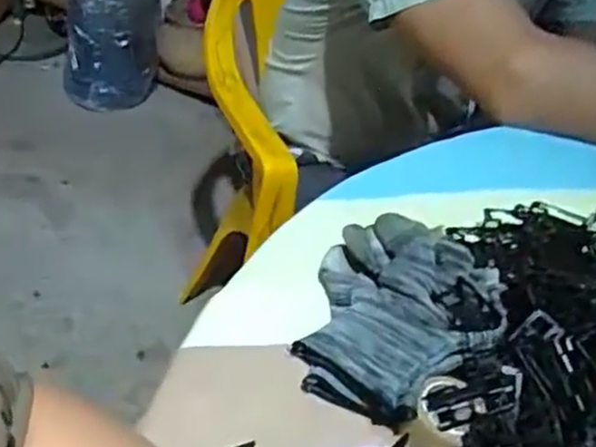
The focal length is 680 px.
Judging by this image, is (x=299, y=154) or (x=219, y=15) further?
(x=219, y=15)

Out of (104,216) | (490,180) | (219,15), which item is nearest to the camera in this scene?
(490,180)

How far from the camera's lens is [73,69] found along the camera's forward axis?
216.4cm

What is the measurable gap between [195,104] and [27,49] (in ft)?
2.579

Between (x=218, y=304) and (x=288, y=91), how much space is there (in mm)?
704

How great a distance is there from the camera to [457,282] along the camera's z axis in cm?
42.1

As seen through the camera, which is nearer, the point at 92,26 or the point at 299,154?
the point at 299,154

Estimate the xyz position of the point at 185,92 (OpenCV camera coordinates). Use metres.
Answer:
(-0.439, -0.499, 2.554)

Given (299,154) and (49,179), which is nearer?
(299,154)

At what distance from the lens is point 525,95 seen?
695 millimetres

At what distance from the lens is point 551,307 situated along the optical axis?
403 mm

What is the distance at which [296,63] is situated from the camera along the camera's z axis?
3.468 ft

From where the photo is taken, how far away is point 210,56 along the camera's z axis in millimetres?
1298

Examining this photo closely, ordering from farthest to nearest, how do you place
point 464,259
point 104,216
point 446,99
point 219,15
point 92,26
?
point 92,26, point 104,216, point 219,15, point 446,99, point 464,259

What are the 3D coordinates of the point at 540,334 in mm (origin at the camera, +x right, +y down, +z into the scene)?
(126, 60, 392)

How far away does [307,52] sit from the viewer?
1.026m

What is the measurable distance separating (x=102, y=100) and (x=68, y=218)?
2.124 feet

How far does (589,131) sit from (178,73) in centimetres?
200.1

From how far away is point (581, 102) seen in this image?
68.3 cm

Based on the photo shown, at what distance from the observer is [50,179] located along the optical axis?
6.146 ft

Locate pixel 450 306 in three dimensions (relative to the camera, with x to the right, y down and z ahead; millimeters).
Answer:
(84, 48, 409)

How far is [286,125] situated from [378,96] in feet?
0.537

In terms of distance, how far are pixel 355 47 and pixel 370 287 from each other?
23.39 inches
